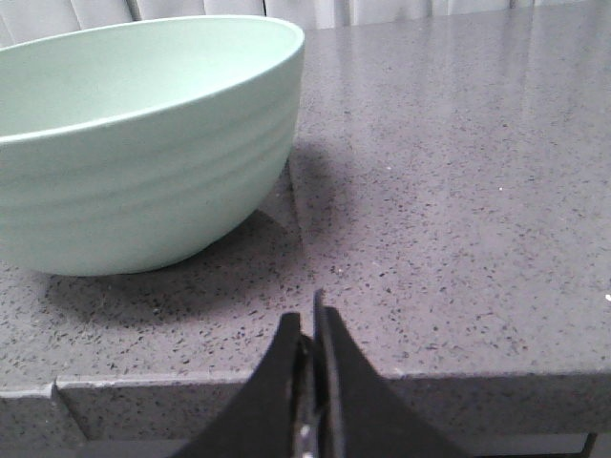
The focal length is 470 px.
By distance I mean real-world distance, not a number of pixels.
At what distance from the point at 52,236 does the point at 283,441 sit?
144 mm

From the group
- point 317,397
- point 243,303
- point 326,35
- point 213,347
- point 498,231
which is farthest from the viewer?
point 326,35

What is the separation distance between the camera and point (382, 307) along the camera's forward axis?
0.203 m

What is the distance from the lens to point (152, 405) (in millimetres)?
188

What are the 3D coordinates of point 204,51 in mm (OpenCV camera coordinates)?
(-64, -109, 308)

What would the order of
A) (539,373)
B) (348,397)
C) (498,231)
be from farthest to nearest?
(498,231) → (539,373) → (348,397)

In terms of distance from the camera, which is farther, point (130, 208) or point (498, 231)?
point (498, 231)

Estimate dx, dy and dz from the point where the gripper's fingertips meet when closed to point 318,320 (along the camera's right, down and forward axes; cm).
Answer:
(0.1, -0.9, -1.0)

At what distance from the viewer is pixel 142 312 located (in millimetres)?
218

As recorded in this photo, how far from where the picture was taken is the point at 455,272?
217 millimetres

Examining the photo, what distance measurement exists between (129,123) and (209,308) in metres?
0.097

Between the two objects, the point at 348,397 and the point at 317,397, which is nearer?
the point at 348,397

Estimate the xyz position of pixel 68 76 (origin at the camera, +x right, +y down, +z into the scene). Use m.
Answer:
(-0.149, -0.090, 0.301)

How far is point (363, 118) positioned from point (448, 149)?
0.292 feet

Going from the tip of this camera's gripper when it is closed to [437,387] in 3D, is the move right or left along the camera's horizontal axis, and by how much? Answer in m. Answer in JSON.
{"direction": "right", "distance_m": 0.047}

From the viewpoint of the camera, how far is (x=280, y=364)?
0.087 meters

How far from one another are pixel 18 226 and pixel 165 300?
2.91 inches

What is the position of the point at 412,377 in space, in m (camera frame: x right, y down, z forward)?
(0.040, 0.058, 0.173)

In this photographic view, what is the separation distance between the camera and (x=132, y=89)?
0.318 m

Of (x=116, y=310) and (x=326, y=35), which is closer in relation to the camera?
(x=116, y=310)

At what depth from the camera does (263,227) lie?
0.267 meters

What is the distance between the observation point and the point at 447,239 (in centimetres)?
23.8

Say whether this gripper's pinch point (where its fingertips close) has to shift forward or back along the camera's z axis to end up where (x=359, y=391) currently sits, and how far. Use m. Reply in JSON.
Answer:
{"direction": "back", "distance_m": 0.039}

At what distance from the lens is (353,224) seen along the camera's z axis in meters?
0.259

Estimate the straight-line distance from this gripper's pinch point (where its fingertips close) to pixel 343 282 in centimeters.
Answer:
10.4

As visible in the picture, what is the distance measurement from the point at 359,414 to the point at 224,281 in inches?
6.54
